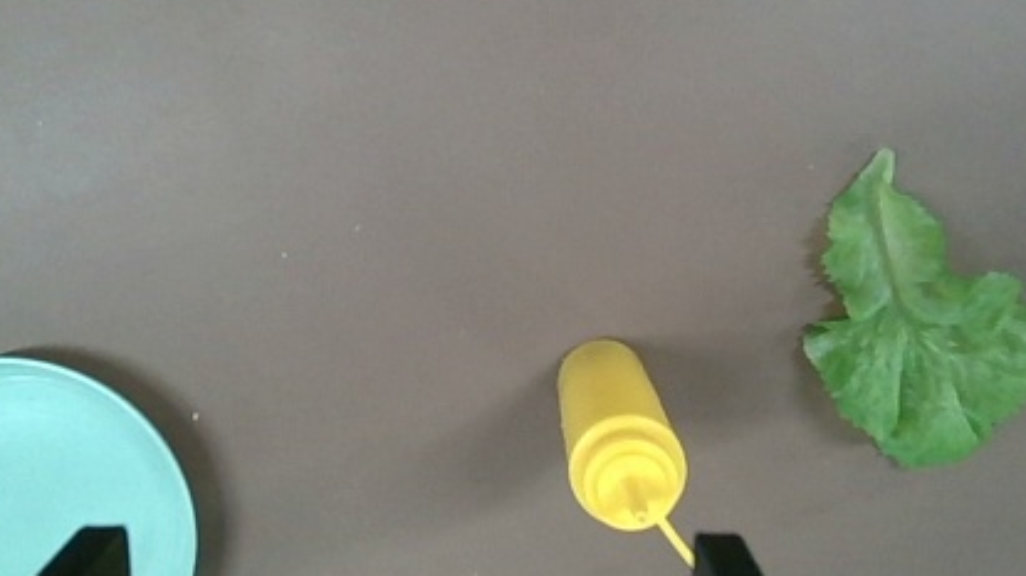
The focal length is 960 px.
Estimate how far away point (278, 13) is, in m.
0.506
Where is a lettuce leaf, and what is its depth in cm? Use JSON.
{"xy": [920, 342], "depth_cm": 50.8}
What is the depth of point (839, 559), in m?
0.533
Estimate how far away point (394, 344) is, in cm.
52.6
